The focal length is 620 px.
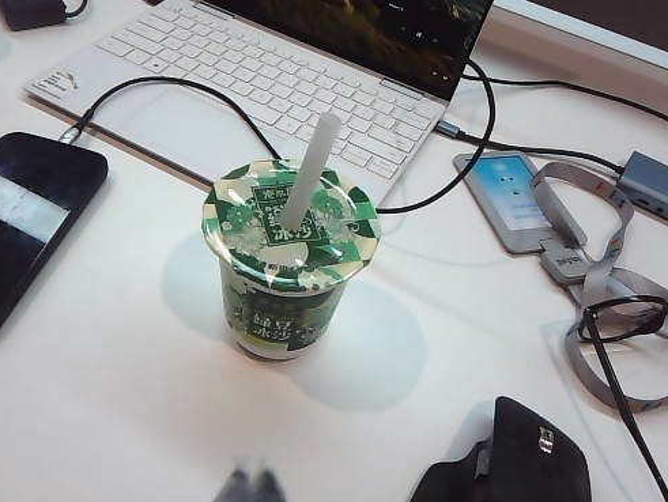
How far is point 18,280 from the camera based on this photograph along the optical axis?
1.178 feet

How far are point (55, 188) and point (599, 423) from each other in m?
0.373

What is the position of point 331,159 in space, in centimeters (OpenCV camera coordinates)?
(-0.2, -7.1, 48.3)

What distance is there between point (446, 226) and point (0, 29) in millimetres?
429

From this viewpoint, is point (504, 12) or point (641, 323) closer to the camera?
point (641, 323)

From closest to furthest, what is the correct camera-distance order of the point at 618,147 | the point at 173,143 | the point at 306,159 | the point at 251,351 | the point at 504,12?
the point at 306,159
the point at 251,351
the point at 173,143
the point at 618,147
the point at 504,12

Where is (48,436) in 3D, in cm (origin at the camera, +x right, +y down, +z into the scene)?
(-14.6, 9.5, 31.4)

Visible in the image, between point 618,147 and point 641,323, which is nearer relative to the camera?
point 641,323

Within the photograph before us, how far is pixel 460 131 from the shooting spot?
1.759ft

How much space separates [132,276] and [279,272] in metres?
0.143

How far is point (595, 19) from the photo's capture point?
2.189 ft

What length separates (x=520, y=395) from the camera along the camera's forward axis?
14.90 inches

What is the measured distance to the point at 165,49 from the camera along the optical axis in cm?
54.5

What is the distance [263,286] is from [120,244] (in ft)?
0.531

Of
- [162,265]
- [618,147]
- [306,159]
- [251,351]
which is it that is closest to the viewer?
[306,159]

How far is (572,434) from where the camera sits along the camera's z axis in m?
0.367

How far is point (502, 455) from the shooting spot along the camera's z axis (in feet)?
1.001

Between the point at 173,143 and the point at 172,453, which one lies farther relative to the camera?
the point at 173,143

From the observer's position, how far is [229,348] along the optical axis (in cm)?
36.6

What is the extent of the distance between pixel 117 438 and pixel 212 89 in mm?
308

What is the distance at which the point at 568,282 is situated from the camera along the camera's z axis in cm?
43.5

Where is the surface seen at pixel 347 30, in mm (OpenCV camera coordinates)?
(12, -204, 569)

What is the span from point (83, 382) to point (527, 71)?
51.1 cm
